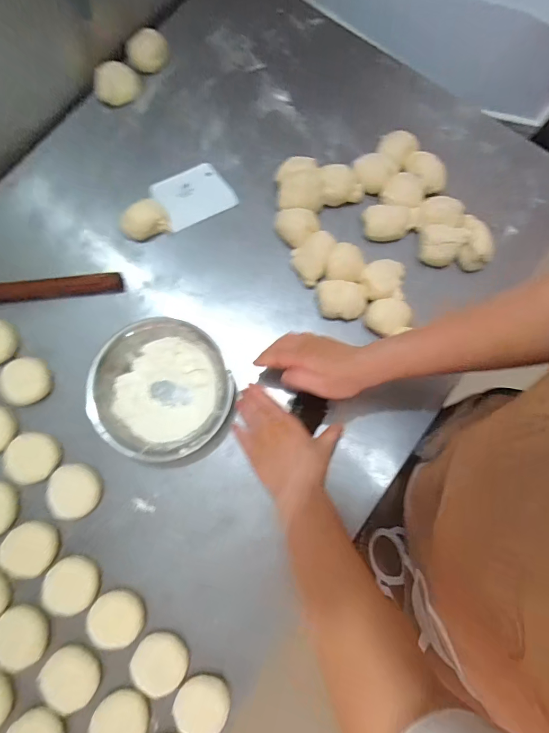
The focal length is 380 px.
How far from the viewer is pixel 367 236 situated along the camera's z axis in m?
0.608

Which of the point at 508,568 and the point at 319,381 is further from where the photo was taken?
the point at 319,381

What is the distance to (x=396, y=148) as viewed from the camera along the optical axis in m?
0.614

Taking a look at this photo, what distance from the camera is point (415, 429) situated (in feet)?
1.806

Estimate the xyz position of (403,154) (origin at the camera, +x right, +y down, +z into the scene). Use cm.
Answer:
(20.8, -34.4, 61.2)

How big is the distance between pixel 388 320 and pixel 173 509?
16.31 inches

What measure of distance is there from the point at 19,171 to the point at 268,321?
52.7 cm

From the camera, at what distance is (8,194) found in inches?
26.82

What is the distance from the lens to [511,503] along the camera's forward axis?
0.777ft

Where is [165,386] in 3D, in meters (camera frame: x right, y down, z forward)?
(-0.162, 0.030, 0.562)

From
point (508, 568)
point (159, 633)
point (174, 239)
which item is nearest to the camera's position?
point (508, 568)

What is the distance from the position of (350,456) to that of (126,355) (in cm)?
36.0

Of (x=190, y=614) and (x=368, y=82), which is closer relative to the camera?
(x=190, y=614)

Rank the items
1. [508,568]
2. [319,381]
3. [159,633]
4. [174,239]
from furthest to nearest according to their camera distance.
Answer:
1. [174,239]
2. [159,633]
3. [319,381]
4. [508,568]

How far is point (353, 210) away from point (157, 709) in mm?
774

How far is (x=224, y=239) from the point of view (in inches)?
24.61

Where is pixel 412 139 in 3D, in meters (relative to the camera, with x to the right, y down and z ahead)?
(0.226, -0.371, 0.617)

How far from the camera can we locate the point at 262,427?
0.482m

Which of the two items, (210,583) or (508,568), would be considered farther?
(210,583)

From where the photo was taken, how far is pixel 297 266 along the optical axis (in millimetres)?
598

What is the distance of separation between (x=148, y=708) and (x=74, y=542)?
0.744 ft

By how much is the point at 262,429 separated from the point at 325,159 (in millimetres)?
485

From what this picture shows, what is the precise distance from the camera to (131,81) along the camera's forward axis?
0.647 metres
